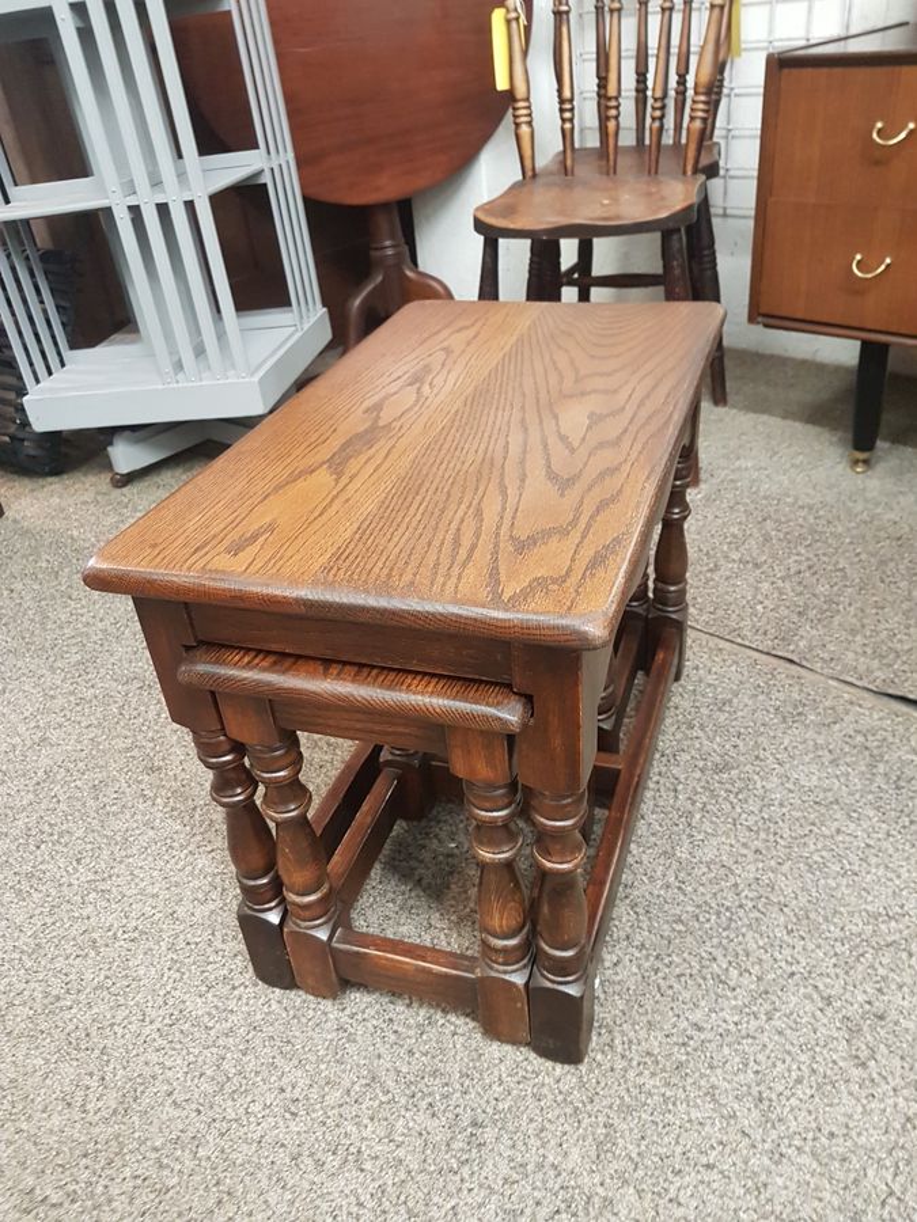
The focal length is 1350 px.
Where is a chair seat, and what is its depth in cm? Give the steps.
Position in the image: (599, 196)
Edges: (474, 217), (719, 171)
Apparent span = √((719 − 474)² + (217 − 171)²) = 249 px
Real span ≈ 35.2 cm
Depth = focal length × real span ÷ apparent span = 1350 × 35.2 ÷ 249 = 190.8 cm
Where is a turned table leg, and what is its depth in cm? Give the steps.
Position in the image: (497, 881)
Edges: (481, 732), (511, 1042)
Apparent span = √((511 − 481)² + (1042 − 732)²) = 311 px
Real span ≈ 26.4 cm
Depth = focal length × real span ÷ apparent span = 1350 × 26.4 ÷ 311 = 114.6 cm
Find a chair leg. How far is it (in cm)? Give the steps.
Position in the image: (681, 292)
Edges: (673, 230), (697, 485)
Apparent span = √((697 − 673)² + (485 − 230)²) = 256 px
Real span ≈ 36.3 cm
Depth = focal length × real span ÷ apparent span = 1350 × 36.3 ÷ 256 = 191.4 cm
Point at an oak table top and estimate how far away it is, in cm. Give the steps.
Position in the image: (444, 475)
Edges: (91, 584), (694, 399)
Apparent span = √((694 − 91)² + (584 − 399)²) = 631 px
Real span ≈ 53.2 cm
Depth = focal length × real span ÷ apparent span = 1350 × 53.2 ÷ 631 = 113.8 cm
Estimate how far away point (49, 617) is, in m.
1.850
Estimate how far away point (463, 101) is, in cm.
223.8
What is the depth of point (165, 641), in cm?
111.6
